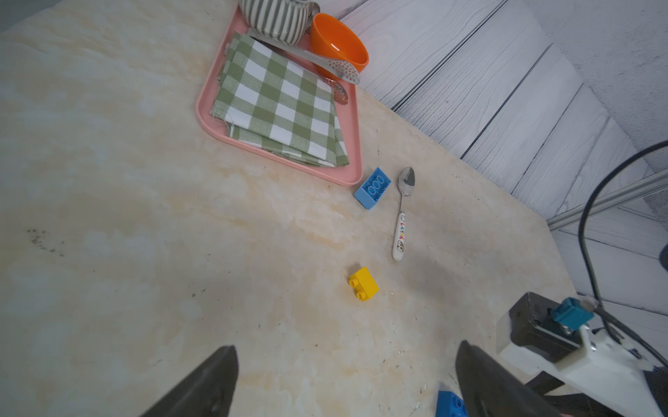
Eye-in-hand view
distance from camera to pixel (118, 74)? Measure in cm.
23.4
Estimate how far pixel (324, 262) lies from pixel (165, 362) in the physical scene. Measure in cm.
15.7
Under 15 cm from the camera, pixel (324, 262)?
no
